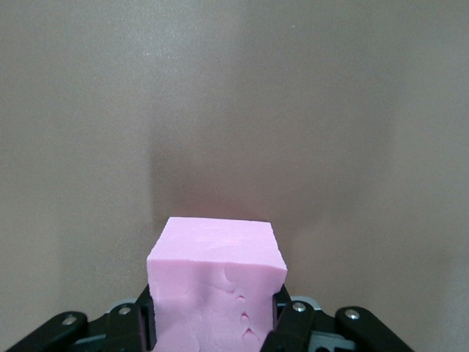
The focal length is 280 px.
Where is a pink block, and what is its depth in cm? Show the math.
Pixel: (217, 270)
Endpoints: (149, 284), (281, 284)
Span in pixels = 281 - 149 = 132 px
Physical span ≈ 5.6 cm
Distance from the camera = focal length * physical span / span in pixels = 280 * 5.6 / 132 = 11.9 cm
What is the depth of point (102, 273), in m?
0.180
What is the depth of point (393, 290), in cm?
19.2
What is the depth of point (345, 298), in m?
0.191
